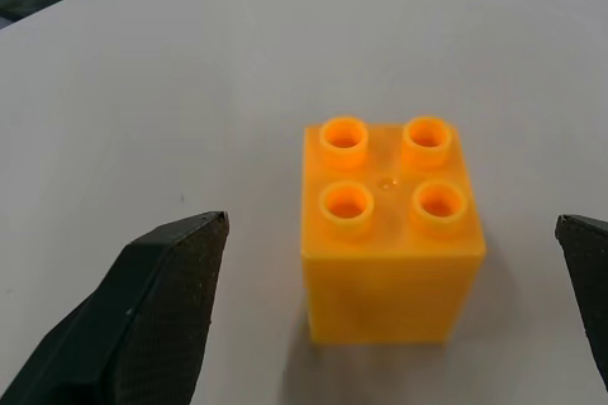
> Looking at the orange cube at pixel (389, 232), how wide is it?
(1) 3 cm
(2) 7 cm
1
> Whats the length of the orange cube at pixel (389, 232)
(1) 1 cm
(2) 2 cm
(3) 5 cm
3
